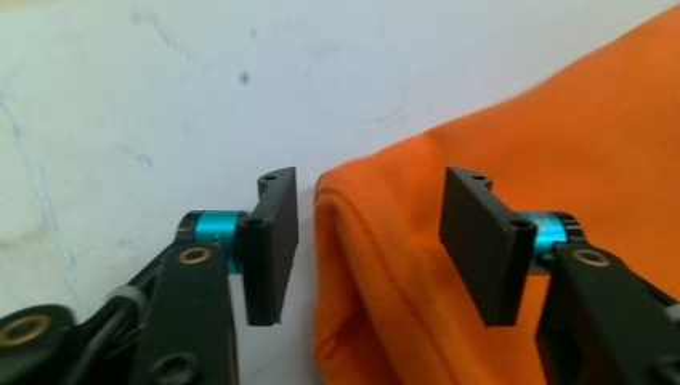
viewer distance to the spot at pixel column 183, row 36	0.175 m.
estimated 3D distance, the spot at pixel column 4, row 137 to the spot at pixel column 183, row 36	0.087 m.
the spot at pixel column 481, row 243 distance to camera	0.082 m.
Euclidean the spot at pixel column 148, row 210–the spot at pixel column 230, row 159	0.036 m.
